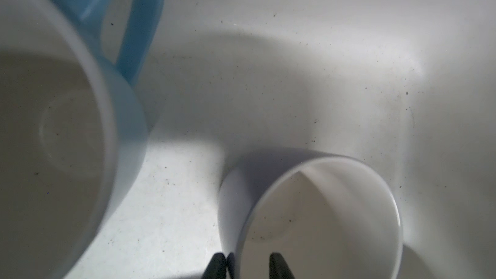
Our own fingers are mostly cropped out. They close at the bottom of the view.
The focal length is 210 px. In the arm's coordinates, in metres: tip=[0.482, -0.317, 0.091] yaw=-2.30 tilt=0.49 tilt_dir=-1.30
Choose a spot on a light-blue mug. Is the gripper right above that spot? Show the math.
Light-blue mug: pixel (52, 116)
Going straight down, the gripper lands at: (221, 212)
Gap right in the image ≈ -0.107 m
Gap up in the image ≈ 0.068 m
Image right, in the arm's axes = (cos(yaw), sin(yaw)) = (cos(-2.30), sin(-2.30)) = (-0.666, -0.746)
Image up, in the arm's axes = (-sin(yaw), cos(yaw)) = (0.746, -0.666)
Move = gap right · image right + gap up · image up = -0.107 · (-0.666, -0.746) + 0.068 · (0.746, -0.666) = (0.122, 0.035) m
Target = tip + move = (0.482, -0.317) + (0.122, 0.035) = (0.604, -0.282) m
Distance to move = √(0.122² + 0.035²) = 0.127 m
Lined up (within 0.02 m)? 0.127 ≥ 0.02, so no
